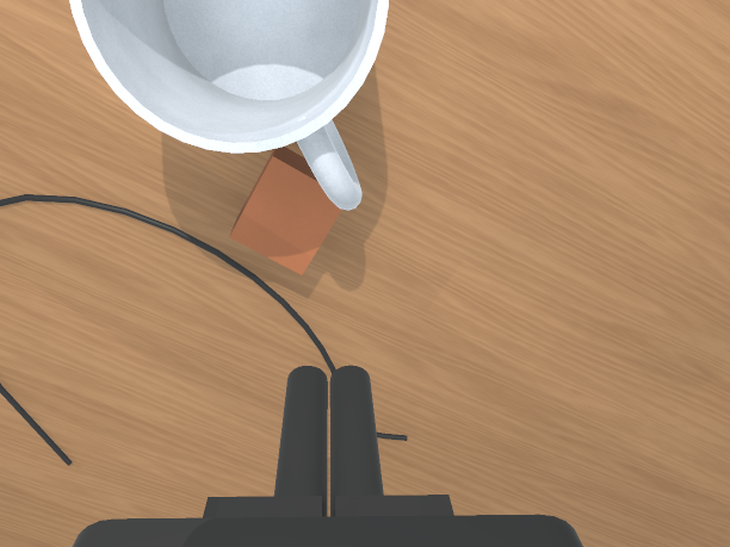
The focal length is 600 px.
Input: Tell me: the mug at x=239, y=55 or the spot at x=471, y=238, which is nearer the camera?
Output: That would be the mug at x=239, y=55.
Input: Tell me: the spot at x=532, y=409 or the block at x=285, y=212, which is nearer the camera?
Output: That would be the block at x=285, y=212.
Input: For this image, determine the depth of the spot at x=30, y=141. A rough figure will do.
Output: Somewhere near 26 centimeters.
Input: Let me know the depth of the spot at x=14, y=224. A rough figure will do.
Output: It's about 27 centimeters away.
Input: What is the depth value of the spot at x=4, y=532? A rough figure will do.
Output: Roughly 35 centimeters from the viewpoint.
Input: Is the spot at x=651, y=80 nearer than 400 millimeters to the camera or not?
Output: yes
